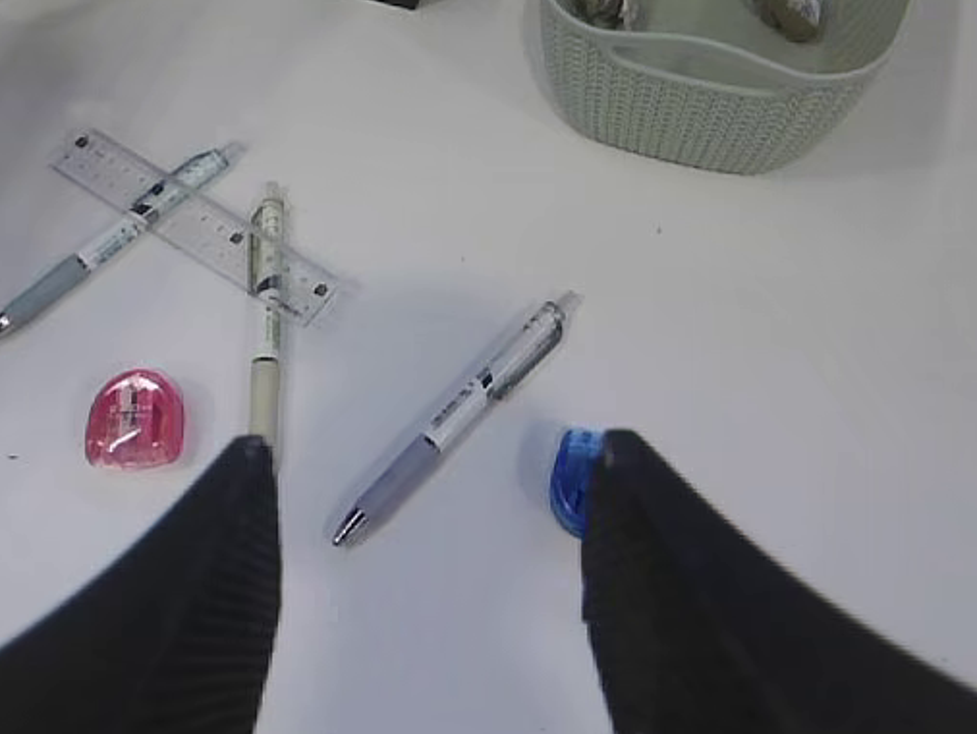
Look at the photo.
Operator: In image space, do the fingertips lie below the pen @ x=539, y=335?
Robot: yes
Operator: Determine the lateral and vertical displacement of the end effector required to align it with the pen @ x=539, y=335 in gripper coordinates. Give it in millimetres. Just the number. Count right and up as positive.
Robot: (55, -128)
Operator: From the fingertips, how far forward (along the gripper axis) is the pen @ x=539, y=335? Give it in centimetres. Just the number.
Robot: 26.3
